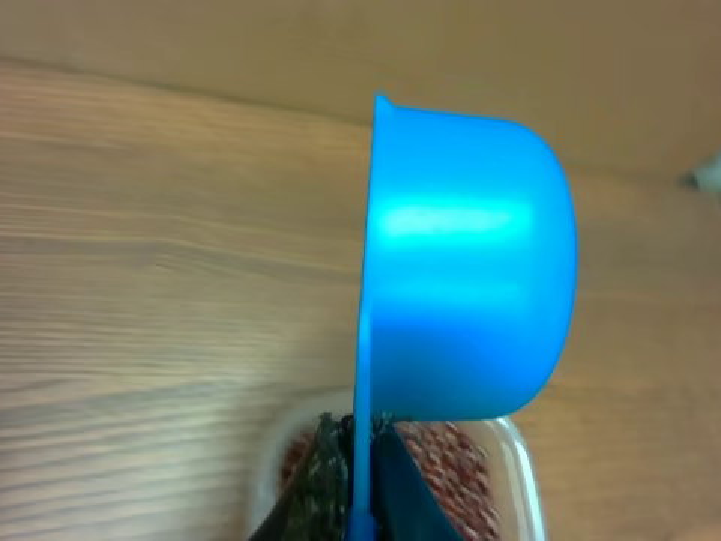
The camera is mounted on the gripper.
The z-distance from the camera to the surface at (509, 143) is 109 millimetres.
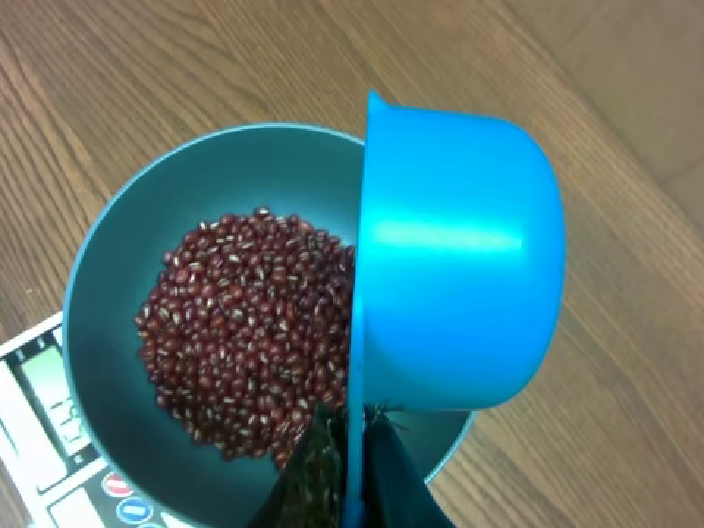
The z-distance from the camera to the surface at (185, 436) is 212 millimetres.
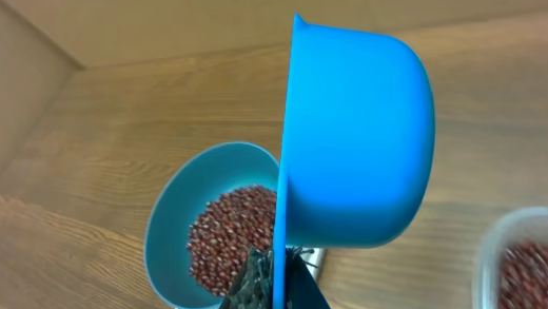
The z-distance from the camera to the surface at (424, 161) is 100 millimetres.
